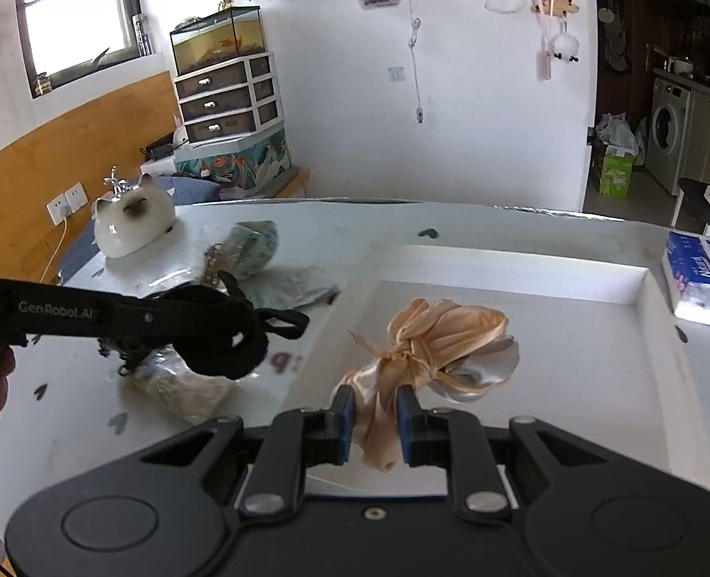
The range from the camera to the surface at (x=101, y=460) is twenty-nine centimetres.
The camera sees the surface at (x=87, y=276) at a depth of sixty-one centimetres.
Seen from the camera, the surface at (x=612, y=167) lies at a depth of one hundred ninety-three centimetres.
The direct distance between the surface at (x=335, y=357) and the surface at (x=101, y=460) works out to twenty-seven centimetres.
Of the surface at (x=335, y=357) and the surface at (x=277, y=161), the one in front from the camera's view is the surface at (x=335, y=357).
Along the camera's viewing axis, the surface at (x=113, y=55) is one hundred fourteen centimetres out.
